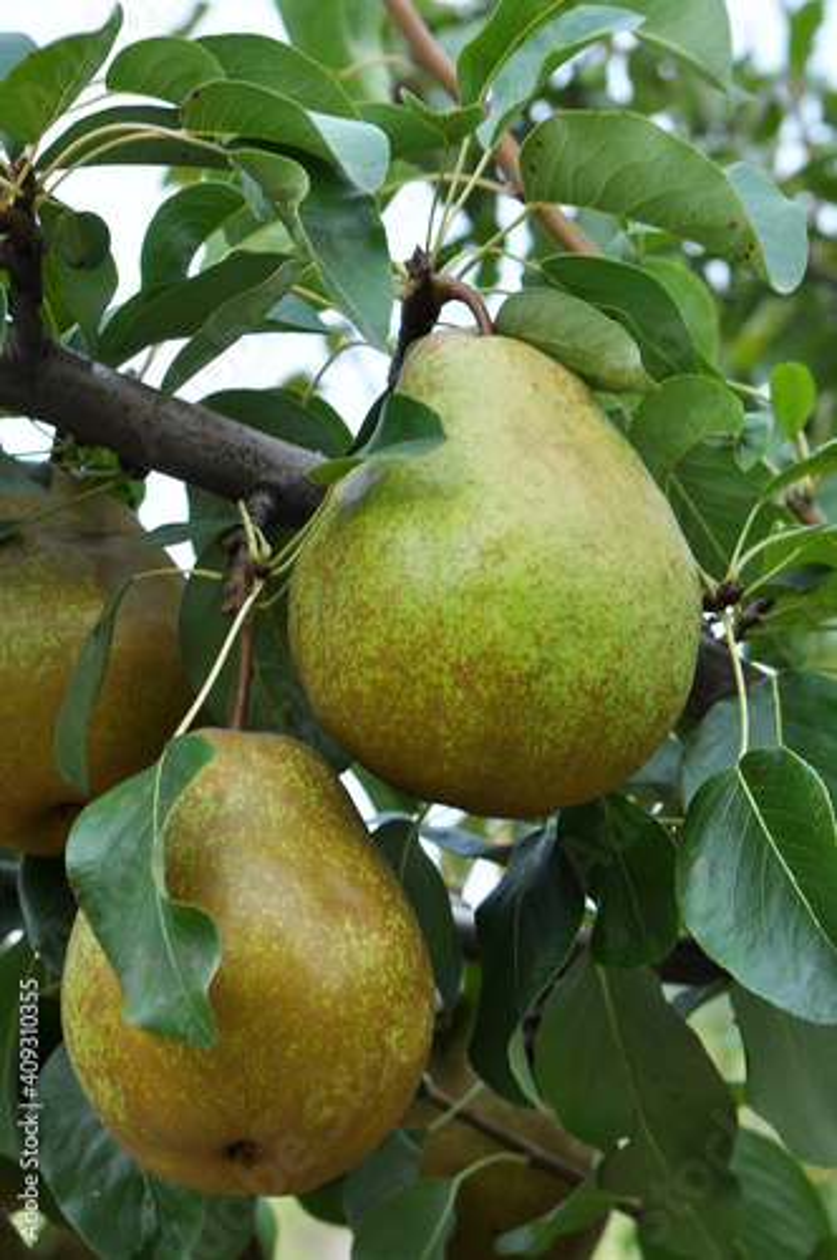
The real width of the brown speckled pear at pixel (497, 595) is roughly 8.8 cm.
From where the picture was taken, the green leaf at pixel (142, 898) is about 45.0 cm away.
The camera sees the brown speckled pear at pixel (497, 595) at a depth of 47.6 cm.
